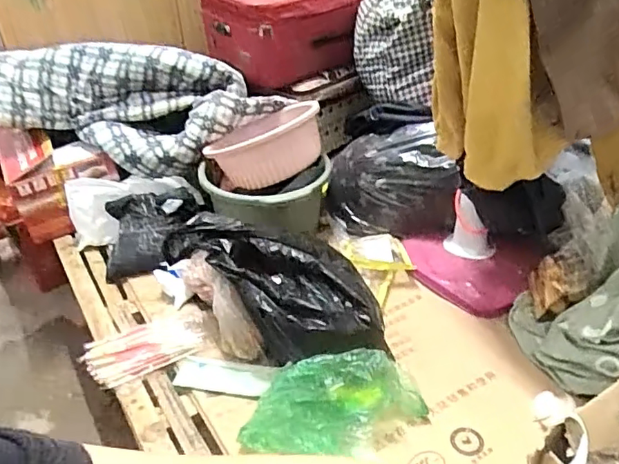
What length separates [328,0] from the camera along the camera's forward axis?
1.852 metres

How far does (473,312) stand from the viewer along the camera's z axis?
140.3 cm

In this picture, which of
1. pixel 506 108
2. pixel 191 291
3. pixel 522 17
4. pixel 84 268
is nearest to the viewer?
pixel 522 17

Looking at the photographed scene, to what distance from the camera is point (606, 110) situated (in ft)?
3.406

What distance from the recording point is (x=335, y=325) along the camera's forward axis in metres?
1.111

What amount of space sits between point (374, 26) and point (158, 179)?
0.833m

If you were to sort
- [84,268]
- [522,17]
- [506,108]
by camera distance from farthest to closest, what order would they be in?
[84,268] → [506,108] → [522,17]

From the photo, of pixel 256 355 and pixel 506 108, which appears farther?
pixel 256 355

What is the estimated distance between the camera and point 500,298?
1.377 metres

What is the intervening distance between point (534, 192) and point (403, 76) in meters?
0.607

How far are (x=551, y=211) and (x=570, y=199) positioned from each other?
0.114m

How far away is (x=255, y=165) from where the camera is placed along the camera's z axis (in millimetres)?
1522

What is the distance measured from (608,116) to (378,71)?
0.876 m

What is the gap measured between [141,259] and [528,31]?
1140mm

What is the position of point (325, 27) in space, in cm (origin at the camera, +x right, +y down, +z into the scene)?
(5.5, -72.4, 194.1)

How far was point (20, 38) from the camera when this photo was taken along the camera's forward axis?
244.9cm

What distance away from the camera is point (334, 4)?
1895mm

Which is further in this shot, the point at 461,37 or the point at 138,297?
the point at 138,297

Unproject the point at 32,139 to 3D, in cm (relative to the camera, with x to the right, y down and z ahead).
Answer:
(-88.8, -29.5, 176.7)

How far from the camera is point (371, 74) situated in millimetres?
1825

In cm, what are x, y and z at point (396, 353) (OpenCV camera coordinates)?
(20.5, 28.8, 129.5)

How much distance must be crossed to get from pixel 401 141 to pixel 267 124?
412 millimetres

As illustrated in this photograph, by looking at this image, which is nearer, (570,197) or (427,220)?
(570,197)
